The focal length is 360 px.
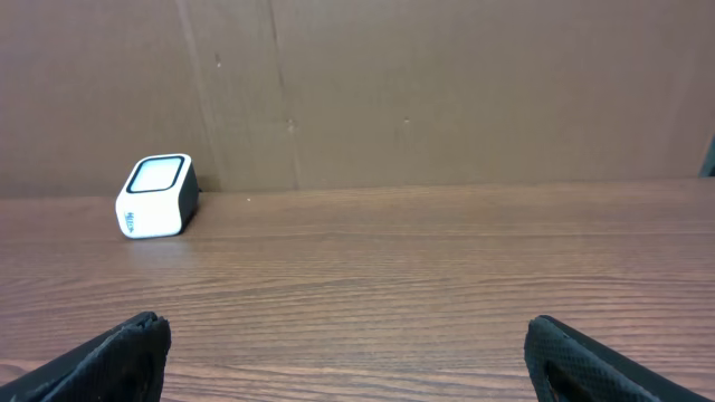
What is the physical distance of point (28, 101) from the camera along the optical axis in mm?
630

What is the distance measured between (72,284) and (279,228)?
10.20 inches

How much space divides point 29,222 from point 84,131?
178 mm

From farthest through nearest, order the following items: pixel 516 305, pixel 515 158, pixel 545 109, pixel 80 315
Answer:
pixel 515 158
pixel 545 109
pixel 80 315
pixel 516 305

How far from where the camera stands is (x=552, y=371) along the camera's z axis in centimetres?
8.3

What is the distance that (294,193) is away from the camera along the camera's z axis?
2.073 feet

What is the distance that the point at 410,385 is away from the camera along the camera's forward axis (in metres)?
0.28

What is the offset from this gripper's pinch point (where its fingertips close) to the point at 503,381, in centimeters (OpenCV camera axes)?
(11.5, 10.6, 18.3)

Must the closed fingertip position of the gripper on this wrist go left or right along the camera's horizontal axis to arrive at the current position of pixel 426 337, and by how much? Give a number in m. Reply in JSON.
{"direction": "right", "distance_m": 0.064}

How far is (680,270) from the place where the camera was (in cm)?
37.5

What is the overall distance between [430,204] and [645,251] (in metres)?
0.26

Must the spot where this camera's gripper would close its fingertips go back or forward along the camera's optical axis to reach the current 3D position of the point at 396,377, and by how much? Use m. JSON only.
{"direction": "forward", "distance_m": 0.194}

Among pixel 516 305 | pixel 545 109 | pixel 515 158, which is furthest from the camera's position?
pixel 515 158

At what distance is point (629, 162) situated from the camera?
1.891 ft

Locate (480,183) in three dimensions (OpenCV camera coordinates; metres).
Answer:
(0.214, -0.027, 0.612)

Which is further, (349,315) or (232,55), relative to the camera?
(232,55)

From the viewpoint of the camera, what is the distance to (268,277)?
42.0 centimetres

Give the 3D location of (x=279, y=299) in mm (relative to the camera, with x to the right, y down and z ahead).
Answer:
(-79, 107, 384)

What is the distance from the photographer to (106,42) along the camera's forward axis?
57.2 cm

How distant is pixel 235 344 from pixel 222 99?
0.41 meters

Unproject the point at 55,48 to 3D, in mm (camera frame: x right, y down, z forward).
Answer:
(-488, -246, 585)

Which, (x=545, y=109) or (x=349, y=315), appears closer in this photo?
(x=349, y=315)

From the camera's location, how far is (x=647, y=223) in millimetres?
459

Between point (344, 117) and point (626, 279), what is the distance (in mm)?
426

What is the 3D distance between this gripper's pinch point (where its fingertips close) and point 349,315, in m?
0.27

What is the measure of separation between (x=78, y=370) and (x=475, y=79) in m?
0.57

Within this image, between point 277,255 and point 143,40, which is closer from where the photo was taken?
point 277,255
